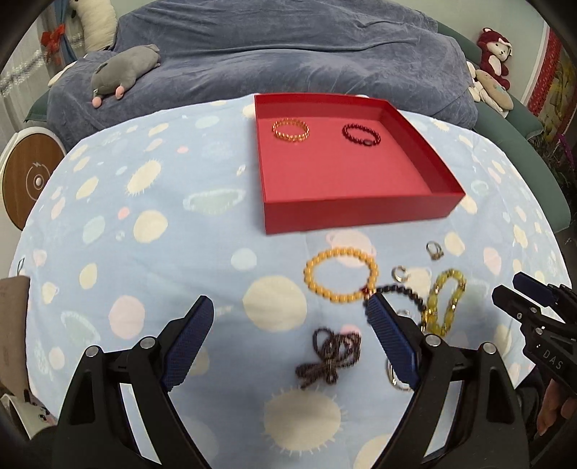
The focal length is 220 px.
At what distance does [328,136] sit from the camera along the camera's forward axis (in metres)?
0.32

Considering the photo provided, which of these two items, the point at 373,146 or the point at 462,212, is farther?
the point at 373,146

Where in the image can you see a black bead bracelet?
(403, 294)

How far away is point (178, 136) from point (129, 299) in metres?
0.27

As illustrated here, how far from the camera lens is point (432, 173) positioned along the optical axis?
26.0cm

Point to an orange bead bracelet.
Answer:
[341, 274]

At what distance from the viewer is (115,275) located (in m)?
0.18

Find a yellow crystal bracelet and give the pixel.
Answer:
[443,302]

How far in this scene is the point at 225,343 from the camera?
0.535 ft

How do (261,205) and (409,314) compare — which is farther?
(261,205)

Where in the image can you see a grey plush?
(122, 70)

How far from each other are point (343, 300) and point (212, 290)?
11.7 cm

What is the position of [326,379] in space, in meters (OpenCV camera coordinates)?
(0.030, 0.117, 0.150)

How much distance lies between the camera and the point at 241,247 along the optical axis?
0.21 metres

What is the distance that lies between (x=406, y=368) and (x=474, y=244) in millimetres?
270

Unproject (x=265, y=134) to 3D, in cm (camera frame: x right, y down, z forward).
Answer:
(-3.6, -15.4, 31.6)

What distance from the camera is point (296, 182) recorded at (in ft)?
0.86

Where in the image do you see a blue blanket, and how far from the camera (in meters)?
[288,54], 0.749 meters

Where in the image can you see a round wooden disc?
(30, 180)

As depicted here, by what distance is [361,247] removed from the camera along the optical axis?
21.8 cm

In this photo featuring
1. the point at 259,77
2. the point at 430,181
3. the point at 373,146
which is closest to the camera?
the point at 430,181

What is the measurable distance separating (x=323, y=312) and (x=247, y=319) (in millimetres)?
65

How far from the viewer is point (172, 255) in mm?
202
